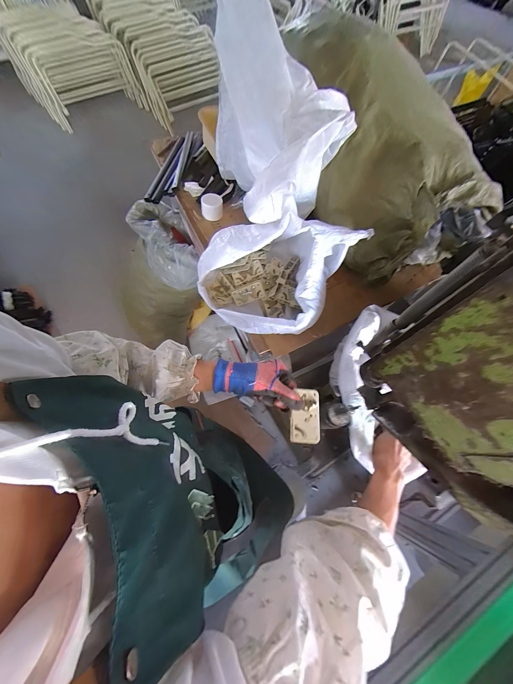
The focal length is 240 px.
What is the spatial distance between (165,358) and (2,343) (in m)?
0.204

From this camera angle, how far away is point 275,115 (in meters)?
0.474

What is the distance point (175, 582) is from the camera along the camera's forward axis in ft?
0.618

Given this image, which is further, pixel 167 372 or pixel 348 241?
pixel 348 241

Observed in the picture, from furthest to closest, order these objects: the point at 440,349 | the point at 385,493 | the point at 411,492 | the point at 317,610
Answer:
the point at 411,492
the point at 385,493
the point at 317,610
the point at 440,349

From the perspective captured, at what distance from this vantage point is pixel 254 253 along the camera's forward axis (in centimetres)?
63.3

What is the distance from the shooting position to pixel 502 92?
1326mm

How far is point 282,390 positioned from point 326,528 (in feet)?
0.603

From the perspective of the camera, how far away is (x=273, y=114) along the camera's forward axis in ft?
1.568

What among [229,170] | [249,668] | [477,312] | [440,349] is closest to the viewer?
[477,312]

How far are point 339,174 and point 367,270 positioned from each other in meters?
0.256

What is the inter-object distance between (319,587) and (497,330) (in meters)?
0.287

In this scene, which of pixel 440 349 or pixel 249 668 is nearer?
pixel 440 349

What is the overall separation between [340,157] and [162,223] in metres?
0.883

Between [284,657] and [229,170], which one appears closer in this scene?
[284,657]

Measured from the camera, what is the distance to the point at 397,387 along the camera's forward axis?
18.8cm

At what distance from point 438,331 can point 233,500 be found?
1.317ft

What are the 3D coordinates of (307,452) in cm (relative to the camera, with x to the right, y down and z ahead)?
(25.5, 54.7, 121.2)

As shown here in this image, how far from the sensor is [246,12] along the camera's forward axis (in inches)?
18.43

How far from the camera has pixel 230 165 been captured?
74.7 centimetres

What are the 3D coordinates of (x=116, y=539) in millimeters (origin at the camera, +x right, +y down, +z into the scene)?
(-87, 122, 152)

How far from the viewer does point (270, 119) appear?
490 millimetres

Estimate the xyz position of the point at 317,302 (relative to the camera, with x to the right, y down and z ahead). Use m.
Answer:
(0.137, -0.088, 0.548)
